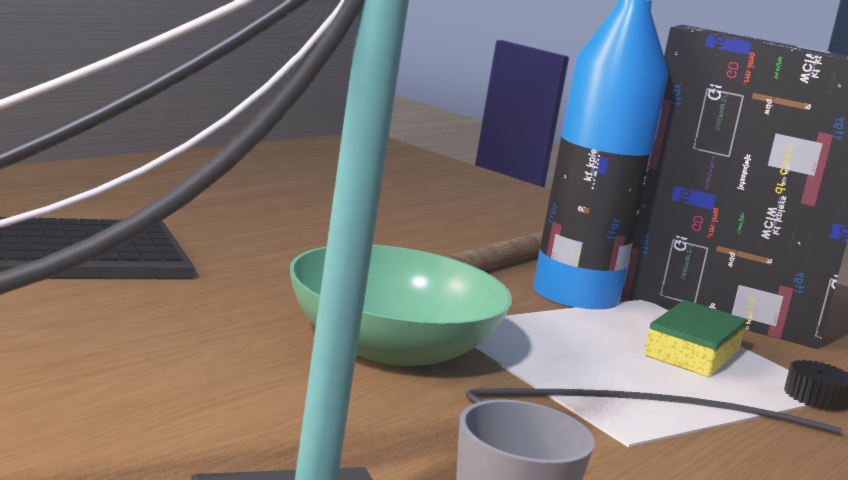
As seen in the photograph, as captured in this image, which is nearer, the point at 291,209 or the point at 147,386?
the point at 147,386

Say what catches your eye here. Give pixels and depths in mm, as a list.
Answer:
- box [746,184]: 1137 mm
- gear [817,385]: 987 mm

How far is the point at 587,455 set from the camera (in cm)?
61.9

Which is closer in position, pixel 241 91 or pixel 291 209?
pixel 291 209

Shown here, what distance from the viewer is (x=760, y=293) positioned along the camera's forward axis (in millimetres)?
1154

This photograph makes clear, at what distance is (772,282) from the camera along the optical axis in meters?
1.147

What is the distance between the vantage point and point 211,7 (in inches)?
58.39

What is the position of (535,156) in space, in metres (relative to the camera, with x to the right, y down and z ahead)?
(0.372, -0.278, 3.951)

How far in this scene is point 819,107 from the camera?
3.600 ft

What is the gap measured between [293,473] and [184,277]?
0.377 m

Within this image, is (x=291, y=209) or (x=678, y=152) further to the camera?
(x=291, y=209)

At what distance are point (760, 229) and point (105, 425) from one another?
65.9cm

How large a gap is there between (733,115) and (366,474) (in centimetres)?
57.7

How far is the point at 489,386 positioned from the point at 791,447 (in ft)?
0.776

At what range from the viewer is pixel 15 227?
42.22 inches

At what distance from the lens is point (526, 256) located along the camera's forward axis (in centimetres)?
126.2

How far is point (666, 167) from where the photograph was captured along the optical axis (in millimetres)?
1163

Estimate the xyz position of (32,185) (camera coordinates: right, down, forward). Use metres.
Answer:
(-0.417, -0.058, 1.263)
